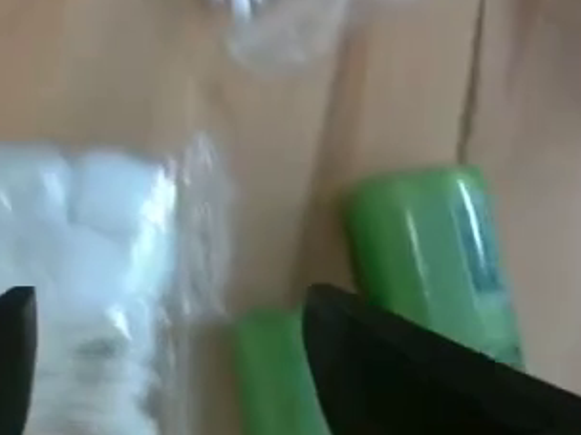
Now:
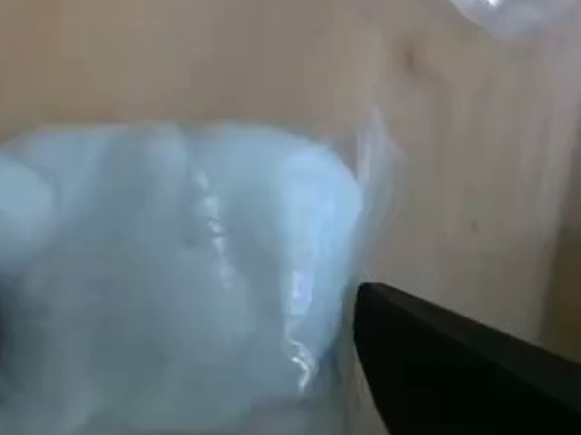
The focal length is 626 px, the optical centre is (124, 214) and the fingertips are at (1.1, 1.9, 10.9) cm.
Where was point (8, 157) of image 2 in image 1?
out of view
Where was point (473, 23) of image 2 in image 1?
[250, 73]
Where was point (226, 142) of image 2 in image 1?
[92, 168]
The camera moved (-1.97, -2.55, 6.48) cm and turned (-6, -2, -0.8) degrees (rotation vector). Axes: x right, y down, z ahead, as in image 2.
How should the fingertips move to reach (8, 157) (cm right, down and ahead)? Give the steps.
Same point in image 1: out of view, so can't triangulate
Depth: about 10.4 cm
Right of the camera = (x - centre x) * depth / focal length = (8 - 124) * 10.4 / 626 = -1.9 cm
Down from the camera = (y - centre y) * depth / focal length = (157 - 214) * 10.4 / 626 = -0.9 cm
From the fingertips = (right, down, depth) - fingertips = (-1.9, -0.9, 10.4) - (1.1, 1.9, 10.9) = (-3.0, -2.8, -0.5) cm
Between the fingers? no
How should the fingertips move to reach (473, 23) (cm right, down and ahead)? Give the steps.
Same point in image 1: (250, 73)
Lens distortion: small
Corrected for the turn = (250, 73) rotated by (6, 2, 0.8) degrees = (280, 3)
Parallax in x = 280 - 473 = -193 px
Pixels from centre = 280 - 124 = 156 px
Depth = (focal length * move right - pixels from centre * move ahead) / parallax = (626 * (-1.97) - 156 * 6.48) / (-193) = (-1233.22 - 1010.88) / (-193) = -2244.1 / (-193) = 11.6 cm
Right of the camera = (x - centre x) * depth / focal length = (473 - 124) * 11.6 / 626 = 6.5 cm
Down from the camera = (y - centre y) * depth / focal length = (23 - 214) * 11.6 / 626 = -3.5 cm
From the fingertips = (right, down, depth) - fingertips = (6.5, -3.5, 11.6) - (1.1, 1.9, 10.9) = (5.4, -5.4, 0.7) cm
Between the fingers? no
